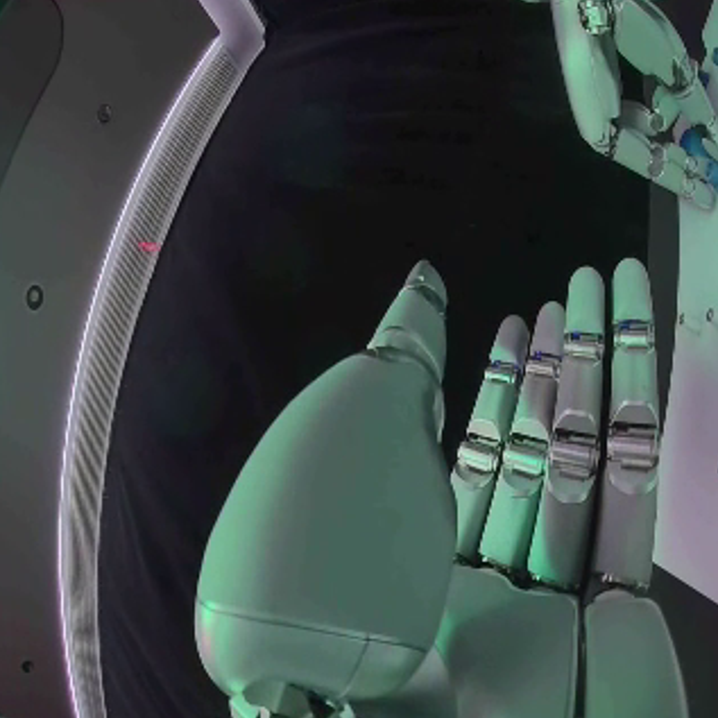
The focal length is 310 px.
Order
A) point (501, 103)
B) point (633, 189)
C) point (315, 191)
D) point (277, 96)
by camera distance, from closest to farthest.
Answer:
point (633, 189)
point (501, 103)
point (315, 191)
point (277, 96)

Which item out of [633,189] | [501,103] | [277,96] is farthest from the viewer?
[277,96]

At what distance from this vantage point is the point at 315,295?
69.5 cm

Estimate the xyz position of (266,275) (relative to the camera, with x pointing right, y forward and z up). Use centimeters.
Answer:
(-24.5, 79.2, 17.5)

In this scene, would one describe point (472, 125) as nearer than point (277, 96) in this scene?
Yes

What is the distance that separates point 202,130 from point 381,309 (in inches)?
50.10

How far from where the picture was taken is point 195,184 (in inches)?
46.41

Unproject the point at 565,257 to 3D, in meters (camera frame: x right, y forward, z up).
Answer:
(0.359, 0.457, 0.153)

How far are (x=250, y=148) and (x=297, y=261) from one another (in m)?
0.570

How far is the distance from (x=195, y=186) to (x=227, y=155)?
0.633ft

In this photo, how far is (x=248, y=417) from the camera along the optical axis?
0.712 meters

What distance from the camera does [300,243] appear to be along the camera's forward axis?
0.759 metres

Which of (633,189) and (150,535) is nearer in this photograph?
(633,189)

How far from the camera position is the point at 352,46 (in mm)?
922

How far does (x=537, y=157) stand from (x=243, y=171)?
929 millimetres

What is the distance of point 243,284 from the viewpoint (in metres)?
0.830

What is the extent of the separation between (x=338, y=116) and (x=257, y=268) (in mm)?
430

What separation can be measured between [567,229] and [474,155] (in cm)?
24.6

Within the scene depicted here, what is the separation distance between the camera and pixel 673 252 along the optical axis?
0.642ft

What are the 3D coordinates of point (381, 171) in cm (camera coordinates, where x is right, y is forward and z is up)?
(4.4, 69.4, 36.1)

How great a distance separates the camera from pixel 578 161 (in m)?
0.472

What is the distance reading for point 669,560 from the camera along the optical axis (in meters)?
0.122

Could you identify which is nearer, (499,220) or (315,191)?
(499,220)
